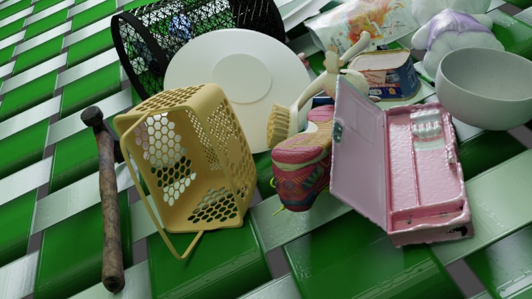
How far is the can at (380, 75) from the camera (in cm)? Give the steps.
Edges: (348, 67), (414, 67)
Actual size parallel to the image plane ≈ 9.9 cm
Size in pixels = 414 − 348 = 66 px
Focal length ≈ 630 px
Distance = focal length × actual size / size in pixels = 630 × 9.9 / 66 = 94.5 cm
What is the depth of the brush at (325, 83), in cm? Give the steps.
Edges: (368, 32), (268, 147)
Actual size parallel to the image plane ≈ 23.2 cm
Size in pixels = √((368 − 268)² + (147 − 32)²) = 152 px
Distance = focal length × actual size / size in pixels = 630 × 23.2 / 152 = 96.2 cm
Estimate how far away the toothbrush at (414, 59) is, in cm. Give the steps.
Edges: (377, 46), (434, 84)
Actual size parallel to the image plane ≈ 10.8 cm
Size in pixels = √((434 − 377)² + (84 − 46)²) = 69 px
Distance = focal length × actual size / size in pixels = 630 × 10.8 / 69 = 98.6 cm
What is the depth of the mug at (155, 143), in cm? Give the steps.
Edges: (147, 117), (171, 166)
Actual size parallel to the image plane ≈ 8.7 cm
Size in pixels = √((171 − 147)² + (166 − 117)²) = 55 px
Distance = focal length × actual size / size in pixels = 630 × 8.7 / 55 = 99.7 cm
